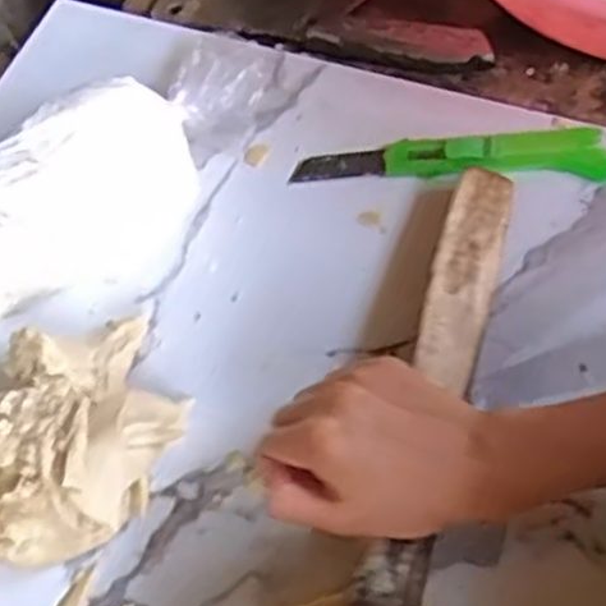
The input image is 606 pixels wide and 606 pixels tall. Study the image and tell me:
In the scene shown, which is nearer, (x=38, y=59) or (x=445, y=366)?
(x=445, y=366)

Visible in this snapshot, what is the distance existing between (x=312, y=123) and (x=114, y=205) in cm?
13.1

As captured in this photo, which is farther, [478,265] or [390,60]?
[390,60]

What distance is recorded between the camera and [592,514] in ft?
1.449

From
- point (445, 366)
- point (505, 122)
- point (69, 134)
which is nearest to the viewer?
point (445, 366)

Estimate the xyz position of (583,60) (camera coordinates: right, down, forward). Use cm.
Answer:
(18.1, -15.7, 57.4)

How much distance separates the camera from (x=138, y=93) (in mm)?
543

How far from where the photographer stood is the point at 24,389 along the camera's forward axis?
48.9 centimetres

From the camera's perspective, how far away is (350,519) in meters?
0.407

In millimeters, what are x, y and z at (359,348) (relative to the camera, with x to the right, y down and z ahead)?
(32, 25, 511)

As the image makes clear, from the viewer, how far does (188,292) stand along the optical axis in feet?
1.791

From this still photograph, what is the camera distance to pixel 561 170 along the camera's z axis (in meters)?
0.532

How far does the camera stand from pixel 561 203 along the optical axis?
521mm

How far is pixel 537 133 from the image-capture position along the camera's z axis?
1.769 feet

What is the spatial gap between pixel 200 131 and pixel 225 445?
199mm

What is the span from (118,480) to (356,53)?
309 millimetres

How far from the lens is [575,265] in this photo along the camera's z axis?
0.503 meters

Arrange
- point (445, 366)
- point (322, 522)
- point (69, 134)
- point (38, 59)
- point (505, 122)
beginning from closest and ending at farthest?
point (322, 522), point (445, 366), point (69, 134), point (505, 122), point (38, 59)

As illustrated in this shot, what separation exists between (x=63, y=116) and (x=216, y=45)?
5.55 inches

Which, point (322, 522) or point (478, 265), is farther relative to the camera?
point (478, 265)

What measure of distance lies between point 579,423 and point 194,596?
0.205m

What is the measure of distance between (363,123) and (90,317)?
0.204 meters

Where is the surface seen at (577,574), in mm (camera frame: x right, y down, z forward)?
(131, 130, 435)
